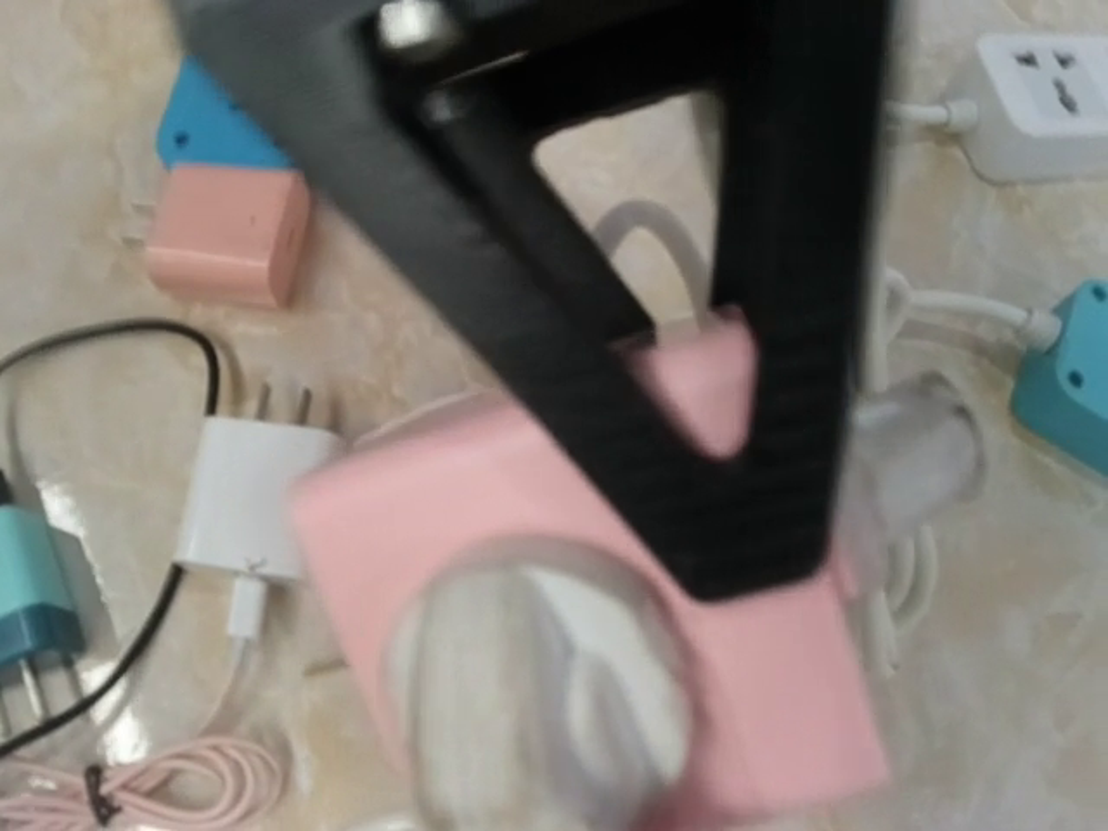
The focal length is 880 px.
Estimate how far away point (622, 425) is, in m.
0.084
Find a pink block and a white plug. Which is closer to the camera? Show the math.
Pink block: at (229, 232), depth ~ 26.0 cm
White plug: at (1036, 87), depth ~ 29.5 cm
Comparison: 26.0 < 29.5
Answer: pink block
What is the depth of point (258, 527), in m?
0.232
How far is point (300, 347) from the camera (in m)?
0.278
